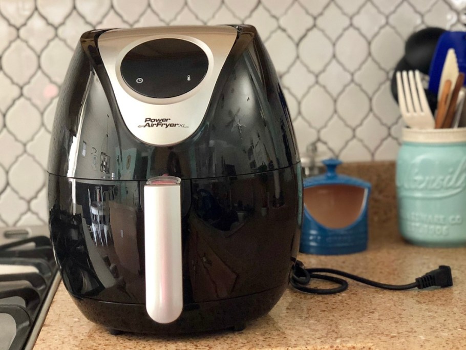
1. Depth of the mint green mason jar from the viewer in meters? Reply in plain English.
Approximately 1.3 meters.
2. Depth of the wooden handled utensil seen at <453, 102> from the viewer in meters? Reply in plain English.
Approximately 1.3 meters.
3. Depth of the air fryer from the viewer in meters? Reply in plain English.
Approximately 0.9 meters.
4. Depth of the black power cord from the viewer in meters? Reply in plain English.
Approximately 1.2 meters.
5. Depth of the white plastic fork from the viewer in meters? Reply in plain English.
Approximately 1.3 meters.
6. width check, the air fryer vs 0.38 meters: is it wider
no
